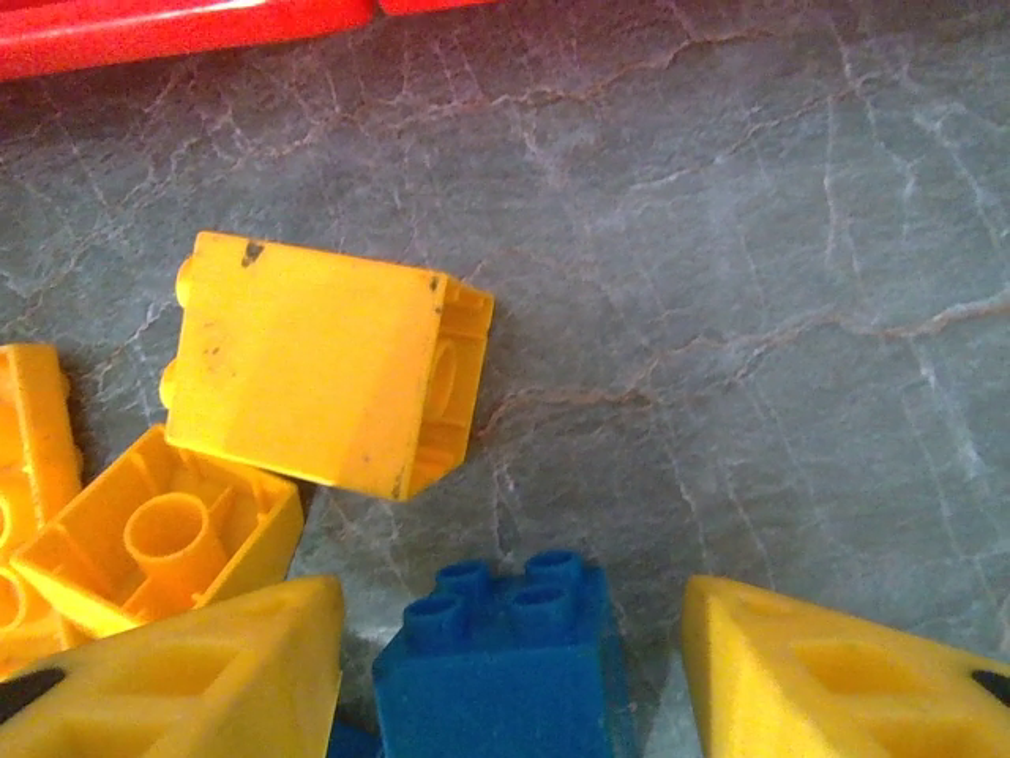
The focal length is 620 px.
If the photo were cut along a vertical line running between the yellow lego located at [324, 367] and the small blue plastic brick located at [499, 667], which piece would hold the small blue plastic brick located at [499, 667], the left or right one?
right
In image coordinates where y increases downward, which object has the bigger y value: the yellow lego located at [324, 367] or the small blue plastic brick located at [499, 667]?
the small blue plastic brick
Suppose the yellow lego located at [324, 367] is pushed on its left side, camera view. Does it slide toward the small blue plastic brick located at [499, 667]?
yes
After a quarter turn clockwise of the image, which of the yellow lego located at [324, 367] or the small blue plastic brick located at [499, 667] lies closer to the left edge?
the small blue plastic brick
